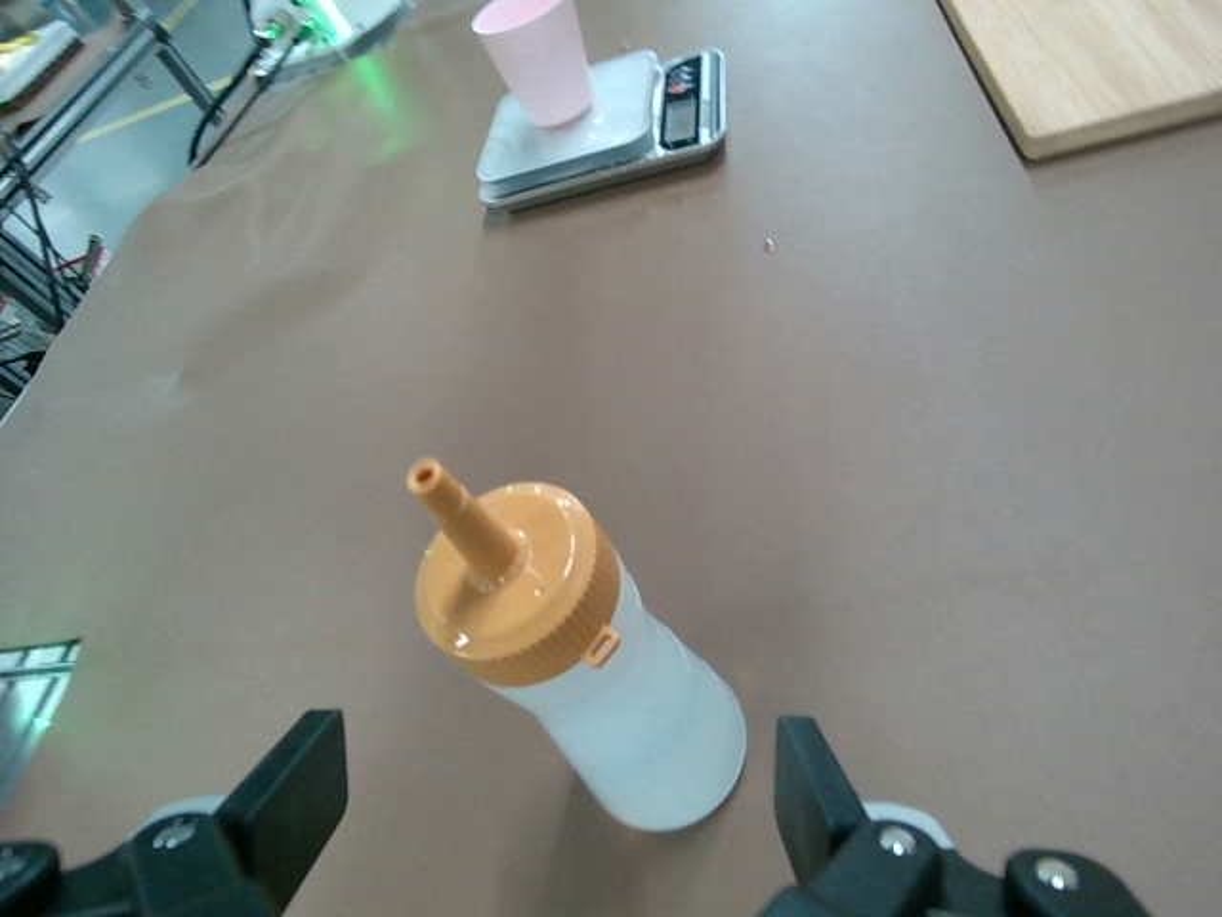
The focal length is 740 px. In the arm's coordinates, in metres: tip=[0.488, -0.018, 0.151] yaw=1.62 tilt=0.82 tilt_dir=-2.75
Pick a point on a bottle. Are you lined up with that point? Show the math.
Bottle: pixel (527, 597)
Where the gripper would land, going straight down: (724, 847)
Offset right in the image: about -0.009 m
Offset up in the image: about 0.033 m
Image right, in the arm's axes = (cos(yaw), sin(yaw)) = (cos(1.62), sin(1.62)) = (-0.049, 0.999)
Image up, in the arm's axes = (-sin(yaw), cos(yaw)) = (-0.999, -0.049)
Move = offset right * image right + offset up * image up = -0.009 * (-0.049, 0.999) + 0.033 * (-0.999, -0.049) = (-0.033, -0.011) m
New position = tip + move = (0.488, -0.018) + (-0.033, -0.011) = (0.455, -0.029) m
Length of the move = sqrt((-0.033)^2 + (-0.011)^2) = 0.035 m
Lined up (within 0.02 m)? 0.035 >= 0.02, so no
